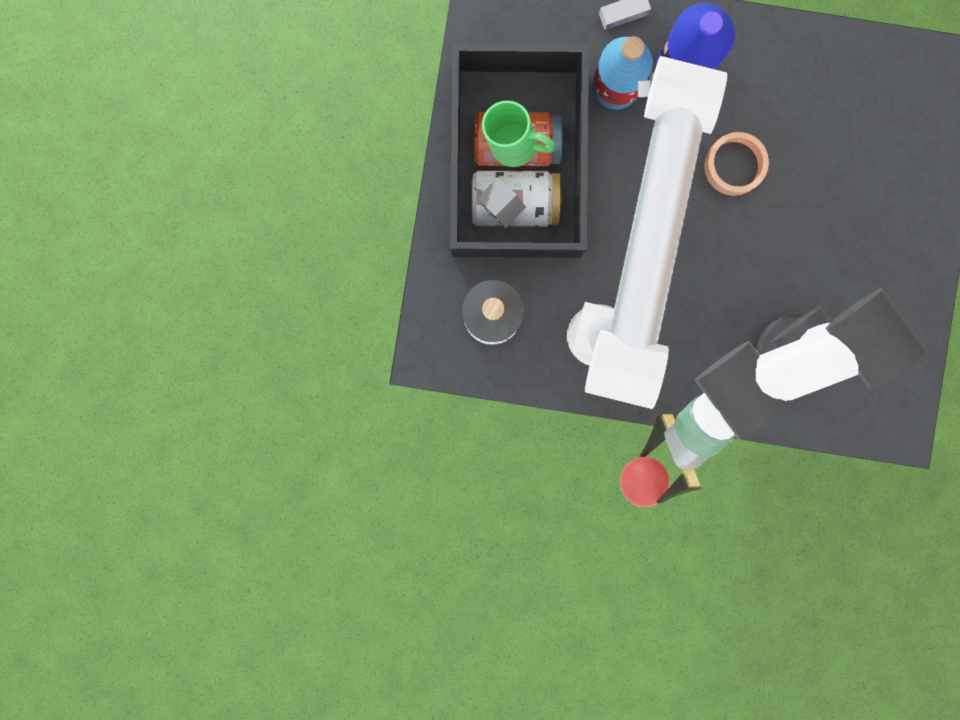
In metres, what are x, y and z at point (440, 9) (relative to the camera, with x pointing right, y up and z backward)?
(-0.078, 0.697, -3.291)

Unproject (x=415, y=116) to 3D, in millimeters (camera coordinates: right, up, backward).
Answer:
(-128, 484, -3289)

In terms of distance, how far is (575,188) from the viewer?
2.57 m

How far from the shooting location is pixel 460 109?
2596mm

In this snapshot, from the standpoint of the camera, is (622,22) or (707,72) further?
(622,22)

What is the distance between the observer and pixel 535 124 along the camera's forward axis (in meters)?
2.52

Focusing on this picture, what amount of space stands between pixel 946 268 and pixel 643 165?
50.1cm

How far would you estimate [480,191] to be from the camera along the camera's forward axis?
251.0cm

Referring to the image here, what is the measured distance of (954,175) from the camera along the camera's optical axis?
2595 millimetres

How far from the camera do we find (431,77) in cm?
329.0

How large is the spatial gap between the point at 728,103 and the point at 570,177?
27.4 centimetres

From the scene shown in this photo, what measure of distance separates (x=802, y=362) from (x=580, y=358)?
1.717 feet

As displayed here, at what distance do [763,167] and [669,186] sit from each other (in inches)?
27.31

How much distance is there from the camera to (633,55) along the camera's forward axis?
7.537 ft

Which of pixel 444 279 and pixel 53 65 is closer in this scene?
pixel 444 279

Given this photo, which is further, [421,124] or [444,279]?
[421,124]

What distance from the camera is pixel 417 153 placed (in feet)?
10.79
